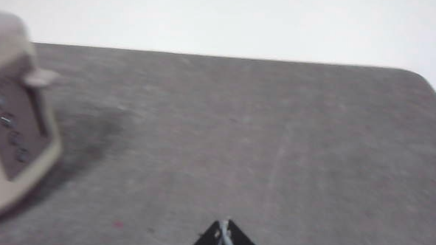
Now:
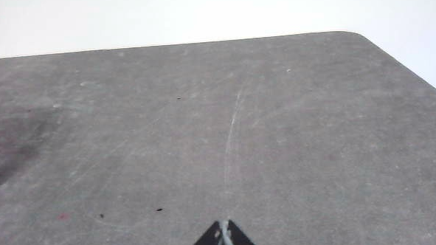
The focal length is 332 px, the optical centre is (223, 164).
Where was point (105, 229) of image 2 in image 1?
[153, 244]
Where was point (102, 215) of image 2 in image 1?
[151, 230]
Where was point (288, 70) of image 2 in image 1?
[341, 106]
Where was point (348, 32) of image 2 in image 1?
[411, 72]
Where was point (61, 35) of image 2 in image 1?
[134, 34]
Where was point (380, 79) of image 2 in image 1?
[433, 134]
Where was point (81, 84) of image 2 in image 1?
[146, 88]
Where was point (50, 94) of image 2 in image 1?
[117, 94]
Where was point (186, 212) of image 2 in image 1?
hidden
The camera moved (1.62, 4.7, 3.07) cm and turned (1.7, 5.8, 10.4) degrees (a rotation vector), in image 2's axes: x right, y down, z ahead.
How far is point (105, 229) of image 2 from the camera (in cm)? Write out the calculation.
In image 1: (153, 244)
Lens distortion: small
Without the rotation = (153, 244) rotated by (-1.7, -5.8, -10.4) degrees = (134, 271)
Parallax in y = 271 − 229 = 42 px
Pixels from centre = 271 − 164 = 107 px
Depth = (focal length × move down − pixels from centre × move ahead) / parallax = (332 × 4.7 − 107 × 3.07) / 42 = (1560.4 − 328.49) / 42 = 1231.91 / 42 = 29.3 cm
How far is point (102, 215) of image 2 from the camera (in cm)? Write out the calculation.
In image 1: (151, 230)
Lens distortion: small
Without the rotation = (151, 230) rotated by (-1.7, -5.8, -10.4) degrees = (129, 258)
Parallax in y = 258 − 215 = 43 px
Pixels from centre = 258 − 164 = 94 px
Depth = (focal length × move down − pixels from centre × move ahead) / parallax = (332 × 4.7 − 94 × 3.07) / 43 = (1560.4 − 288.58) / 43 = 1271.82 / 43 = 29.6 cm
